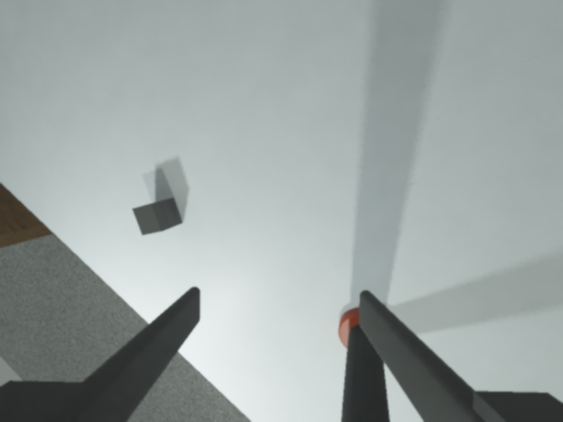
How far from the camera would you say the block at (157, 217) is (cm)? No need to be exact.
The block at (157, 217) sits 44 centimeters from the camera.
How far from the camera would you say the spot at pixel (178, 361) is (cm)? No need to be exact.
The spot at pixel (178, 361) sits 193 centimeters from the camera.
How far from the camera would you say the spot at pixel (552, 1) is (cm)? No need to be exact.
The spot at pixel (552, 1) sits 25 centimeters from the camera.
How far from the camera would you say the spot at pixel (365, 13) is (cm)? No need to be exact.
The spot at pixel (365, 13) sits 31 centimeters from the camera.
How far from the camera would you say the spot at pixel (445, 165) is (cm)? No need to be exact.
The spot at pixel (445, 165) sits 32 centimeters from the camera.
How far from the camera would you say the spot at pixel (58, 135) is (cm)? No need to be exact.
The spot at pixel (58, 135) sits 56 centimeters from the camera.
